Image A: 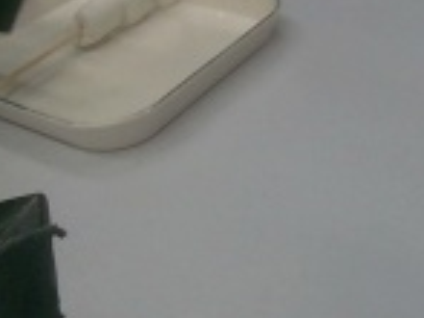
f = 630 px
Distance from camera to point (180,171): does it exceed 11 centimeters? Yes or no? yes
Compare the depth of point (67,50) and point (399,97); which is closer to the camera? point (399,97)
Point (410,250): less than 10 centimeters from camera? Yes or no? no
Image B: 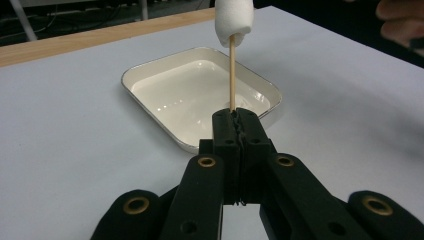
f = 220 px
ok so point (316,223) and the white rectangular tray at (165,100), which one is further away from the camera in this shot the white rectangular tray at (165,100)
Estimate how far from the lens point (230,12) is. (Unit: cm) 14.4 centimeters
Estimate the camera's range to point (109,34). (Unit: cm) 39.5 centimeters
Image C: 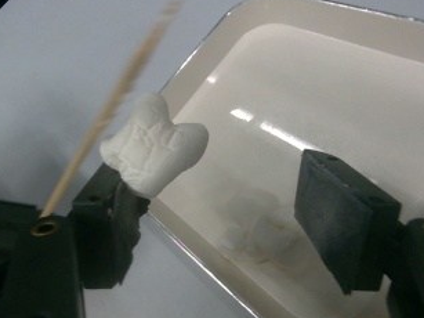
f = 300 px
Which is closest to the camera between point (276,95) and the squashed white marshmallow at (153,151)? the squashed white marshmallow at (153,151)
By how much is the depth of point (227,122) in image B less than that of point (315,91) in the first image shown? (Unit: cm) 20.0 centimeters
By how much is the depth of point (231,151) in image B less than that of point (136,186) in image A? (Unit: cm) 17.8 centimeters
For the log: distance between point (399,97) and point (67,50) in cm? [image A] 17.9 centimeters
